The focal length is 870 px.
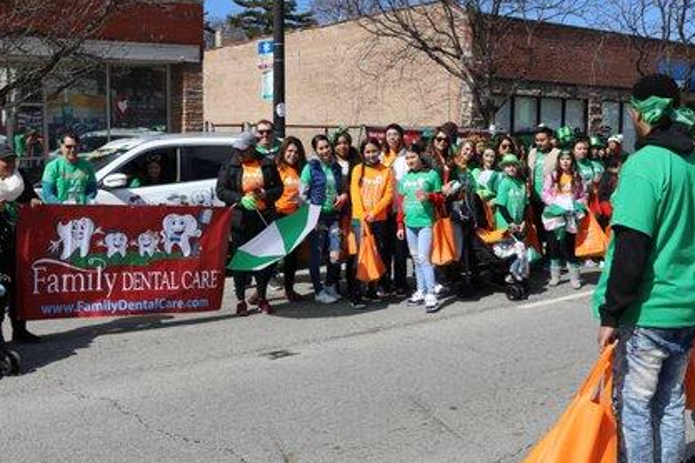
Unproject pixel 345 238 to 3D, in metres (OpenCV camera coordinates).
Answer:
(-0.02, 0.08, 9.09)

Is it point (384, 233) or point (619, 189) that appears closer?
point (619, 189)

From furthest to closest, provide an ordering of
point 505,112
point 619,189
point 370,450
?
point 505,112
point 370,450
point 619,189

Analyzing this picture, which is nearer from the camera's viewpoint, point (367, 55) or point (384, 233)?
point (384, 233)

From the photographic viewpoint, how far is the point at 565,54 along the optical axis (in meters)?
27.8

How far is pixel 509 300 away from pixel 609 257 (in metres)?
5.55

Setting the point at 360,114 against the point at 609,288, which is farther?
the point at 360,114

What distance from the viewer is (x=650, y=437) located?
3.77m

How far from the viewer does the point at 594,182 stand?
1009 centimetres

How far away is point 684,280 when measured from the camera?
3.66 meters

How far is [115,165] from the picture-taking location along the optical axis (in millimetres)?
10615

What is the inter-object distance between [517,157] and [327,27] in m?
22.7

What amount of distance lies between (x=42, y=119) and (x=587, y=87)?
1777 cm

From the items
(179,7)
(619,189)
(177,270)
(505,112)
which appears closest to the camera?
(619,189)

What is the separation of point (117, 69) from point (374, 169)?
490 inches

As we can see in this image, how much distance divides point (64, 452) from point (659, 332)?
3.21 m

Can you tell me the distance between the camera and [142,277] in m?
7.85

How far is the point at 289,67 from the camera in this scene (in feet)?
112

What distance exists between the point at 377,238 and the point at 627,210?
5.54 meters

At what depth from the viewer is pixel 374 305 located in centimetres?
899

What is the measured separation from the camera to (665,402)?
387 cm

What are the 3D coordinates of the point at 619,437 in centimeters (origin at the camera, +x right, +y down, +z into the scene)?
(119, 90, 381)

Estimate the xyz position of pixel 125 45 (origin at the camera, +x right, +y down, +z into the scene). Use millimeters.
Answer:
(-4573, -3834, 18075)
